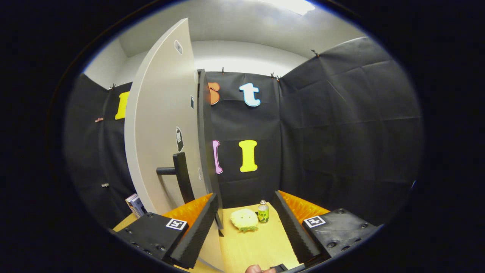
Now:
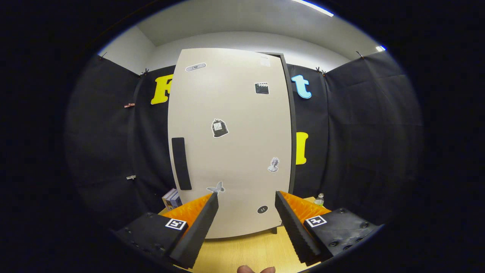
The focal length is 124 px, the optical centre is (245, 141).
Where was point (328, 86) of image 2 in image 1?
[281, 91]
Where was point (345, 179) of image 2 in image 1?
[302, 184]
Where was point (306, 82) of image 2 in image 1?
[255, 90]
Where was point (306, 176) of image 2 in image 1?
[260, 183]
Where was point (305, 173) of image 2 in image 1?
[258, 180]
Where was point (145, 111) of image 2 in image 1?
[111, 125]
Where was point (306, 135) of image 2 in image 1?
[254, 142]
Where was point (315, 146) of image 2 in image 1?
[267, 153]
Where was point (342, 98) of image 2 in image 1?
[293, 102]
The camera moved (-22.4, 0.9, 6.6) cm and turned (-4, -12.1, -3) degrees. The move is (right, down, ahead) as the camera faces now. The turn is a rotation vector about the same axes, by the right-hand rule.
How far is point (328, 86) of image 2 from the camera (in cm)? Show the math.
Same point in image 1: (281, 91)
Lens distortion: too large to triangulate
Depth: about 98.0 cm
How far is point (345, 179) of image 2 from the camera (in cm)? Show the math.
Same point in image 1: (302, 184)
Lens distortion: too large to triangulate
Depth: about 78.8 cm
